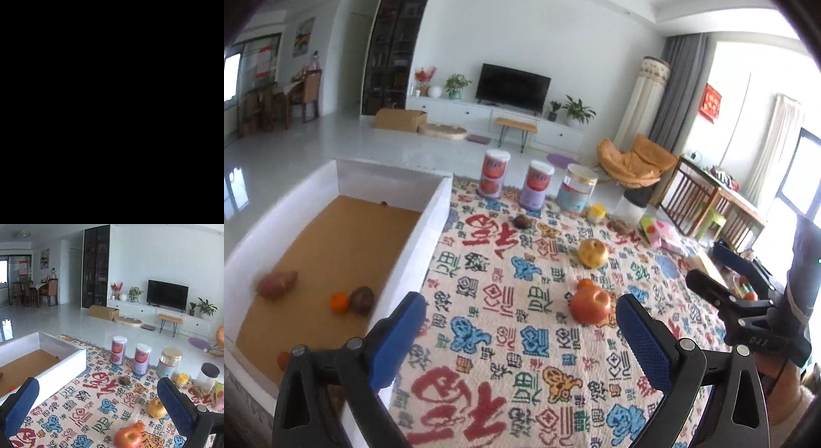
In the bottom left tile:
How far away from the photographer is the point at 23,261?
4190mm

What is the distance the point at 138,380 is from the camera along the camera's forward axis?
0.524 m

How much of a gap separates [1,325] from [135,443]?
3.167 m

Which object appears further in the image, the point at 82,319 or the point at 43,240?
the point at 43,240

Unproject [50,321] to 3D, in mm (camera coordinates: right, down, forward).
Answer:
(-1281, -305, 2720)

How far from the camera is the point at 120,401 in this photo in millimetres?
418

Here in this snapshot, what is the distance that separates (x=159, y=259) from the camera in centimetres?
250.0

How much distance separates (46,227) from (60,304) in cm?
264.4

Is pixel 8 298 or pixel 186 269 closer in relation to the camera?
pixel 186 269

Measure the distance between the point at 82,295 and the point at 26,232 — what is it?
2.796 meters

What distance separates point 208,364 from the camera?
1.445 feet

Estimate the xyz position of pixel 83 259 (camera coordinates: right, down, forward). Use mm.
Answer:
(-712, -2025, 3230)

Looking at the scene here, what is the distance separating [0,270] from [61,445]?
5.701m

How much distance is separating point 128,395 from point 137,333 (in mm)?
2045

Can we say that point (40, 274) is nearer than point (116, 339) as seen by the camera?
No

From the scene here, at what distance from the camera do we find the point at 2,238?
2.610m

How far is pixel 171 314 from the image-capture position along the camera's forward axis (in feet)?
8.459

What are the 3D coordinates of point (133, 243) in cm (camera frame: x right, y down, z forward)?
(53.4, -206.4, 264.5)

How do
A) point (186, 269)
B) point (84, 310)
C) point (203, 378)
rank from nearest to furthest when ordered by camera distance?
point (203, 378) < point (186, 269) < point (84, 310)

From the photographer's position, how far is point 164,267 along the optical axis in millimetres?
2520

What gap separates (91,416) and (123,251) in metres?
3.311

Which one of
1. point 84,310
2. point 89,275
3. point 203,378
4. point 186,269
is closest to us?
point 203,378

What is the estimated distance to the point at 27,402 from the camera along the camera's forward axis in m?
0.076
